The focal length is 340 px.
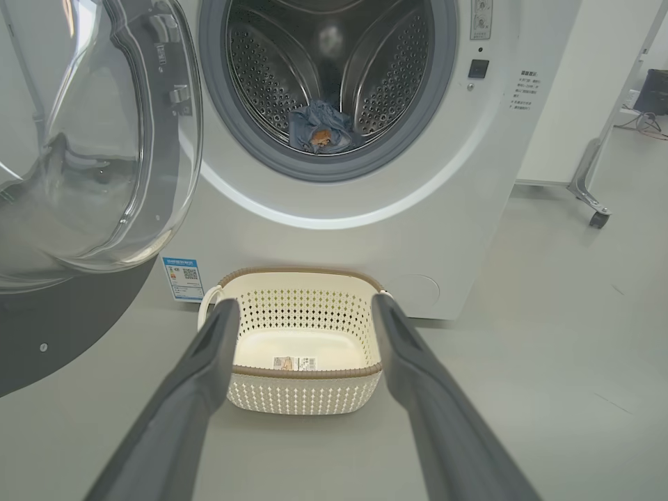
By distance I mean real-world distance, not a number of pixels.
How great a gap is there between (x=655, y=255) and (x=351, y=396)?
101.8 cm

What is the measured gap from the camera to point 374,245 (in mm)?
565

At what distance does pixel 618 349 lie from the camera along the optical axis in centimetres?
69.1

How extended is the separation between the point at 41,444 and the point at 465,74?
760mm

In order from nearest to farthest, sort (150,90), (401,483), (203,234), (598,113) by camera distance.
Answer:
(150,90)
(401,483)
(203,234)
(598,113)

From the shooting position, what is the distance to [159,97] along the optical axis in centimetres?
35.6

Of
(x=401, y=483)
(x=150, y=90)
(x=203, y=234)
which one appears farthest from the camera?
(x=203, y=234)

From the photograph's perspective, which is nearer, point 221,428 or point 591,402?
point 221,428

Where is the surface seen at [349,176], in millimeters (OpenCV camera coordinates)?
(23, -109, 510)

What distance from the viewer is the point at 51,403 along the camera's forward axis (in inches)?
18.93

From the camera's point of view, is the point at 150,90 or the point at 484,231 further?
the point at 484,231

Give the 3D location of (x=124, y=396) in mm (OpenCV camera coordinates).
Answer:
(-330, 234, 507)

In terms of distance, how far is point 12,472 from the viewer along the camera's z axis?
400 millimetres

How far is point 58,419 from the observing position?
466 millimetres

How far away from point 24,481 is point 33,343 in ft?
1.107

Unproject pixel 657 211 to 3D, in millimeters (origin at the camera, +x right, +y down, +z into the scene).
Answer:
(1099, -135, 1225)

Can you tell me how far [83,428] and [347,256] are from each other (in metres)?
0.478

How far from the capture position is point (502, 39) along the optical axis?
0.403m

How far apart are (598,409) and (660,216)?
38.14 inches

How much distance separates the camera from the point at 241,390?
0.431 metres

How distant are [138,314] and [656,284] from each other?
1.196 metres

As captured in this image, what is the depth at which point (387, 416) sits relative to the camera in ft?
1.747
